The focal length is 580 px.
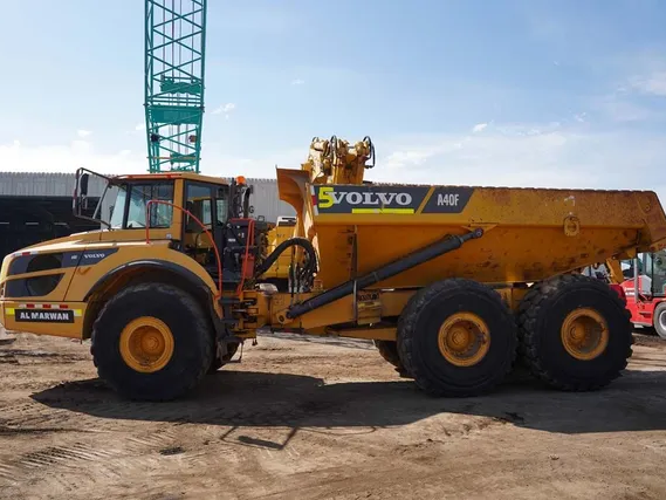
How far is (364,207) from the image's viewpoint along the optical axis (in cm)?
718

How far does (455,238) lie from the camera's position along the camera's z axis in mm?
7462

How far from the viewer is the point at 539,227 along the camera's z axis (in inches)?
299

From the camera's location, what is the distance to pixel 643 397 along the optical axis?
7102 millimetres

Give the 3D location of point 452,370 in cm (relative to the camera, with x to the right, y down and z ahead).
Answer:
(145, 147, 703)

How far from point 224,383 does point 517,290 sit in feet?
13.8

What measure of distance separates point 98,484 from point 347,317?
12.5 feet

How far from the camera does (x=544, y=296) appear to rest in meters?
7.34

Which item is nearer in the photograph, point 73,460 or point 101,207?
point 73,460

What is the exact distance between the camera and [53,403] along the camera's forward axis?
674cm

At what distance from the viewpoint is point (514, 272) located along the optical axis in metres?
8.05

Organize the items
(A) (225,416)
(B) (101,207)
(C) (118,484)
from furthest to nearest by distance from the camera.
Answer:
(B) (101,207) > (A) (225,416) > (C) (118,484)

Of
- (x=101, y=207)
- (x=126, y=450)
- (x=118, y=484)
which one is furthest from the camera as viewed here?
(x=101, y=207)

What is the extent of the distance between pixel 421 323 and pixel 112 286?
12.7 feet

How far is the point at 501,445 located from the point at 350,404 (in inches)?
80.5

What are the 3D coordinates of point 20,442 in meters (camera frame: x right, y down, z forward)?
(-2.87, 1.76, 5.24)

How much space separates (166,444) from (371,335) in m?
3.13

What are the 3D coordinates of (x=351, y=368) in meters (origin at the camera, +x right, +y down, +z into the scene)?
(0.31, 1.95, 9.52)

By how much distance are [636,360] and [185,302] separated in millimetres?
8608

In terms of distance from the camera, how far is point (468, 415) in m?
6.23

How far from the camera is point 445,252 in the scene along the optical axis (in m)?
7.46

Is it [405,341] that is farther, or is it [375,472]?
[405,341]

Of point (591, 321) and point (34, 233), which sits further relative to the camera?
point (34, 233)
